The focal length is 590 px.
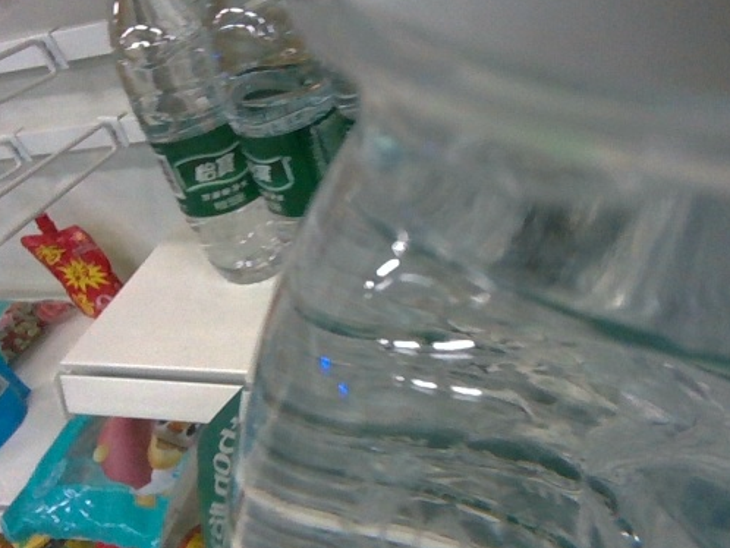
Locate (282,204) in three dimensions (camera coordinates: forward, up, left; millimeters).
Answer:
(357, 42, 49)

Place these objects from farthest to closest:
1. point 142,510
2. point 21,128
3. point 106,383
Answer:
point 21,128 > point 142,510 > point 106,383

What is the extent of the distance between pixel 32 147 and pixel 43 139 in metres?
0.021

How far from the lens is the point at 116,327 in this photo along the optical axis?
43.5 centimetres

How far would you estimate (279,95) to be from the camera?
32.0 cm

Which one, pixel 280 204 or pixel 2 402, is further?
pixel 2 402

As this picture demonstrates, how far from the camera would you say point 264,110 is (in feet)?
1.064

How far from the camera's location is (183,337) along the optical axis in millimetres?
403

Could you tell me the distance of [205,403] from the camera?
0.374m

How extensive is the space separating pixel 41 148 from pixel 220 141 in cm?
46.7

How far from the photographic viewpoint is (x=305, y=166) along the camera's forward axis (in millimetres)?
338

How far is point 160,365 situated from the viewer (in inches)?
15.26

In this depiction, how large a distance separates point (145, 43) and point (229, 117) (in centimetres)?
5.8

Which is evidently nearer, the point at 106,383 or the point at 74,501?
the point at 106,383

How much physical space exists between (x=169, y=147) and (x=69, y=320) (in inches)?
25.37

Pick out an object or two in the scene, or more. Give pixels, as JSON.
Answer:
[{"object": "clear ribbed water bottle", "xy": [559, 355]}]

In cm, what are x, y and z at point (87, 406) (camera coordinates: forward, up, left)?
(41.6, -9.2, 19.1)

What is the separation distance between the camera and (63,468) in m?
0.629
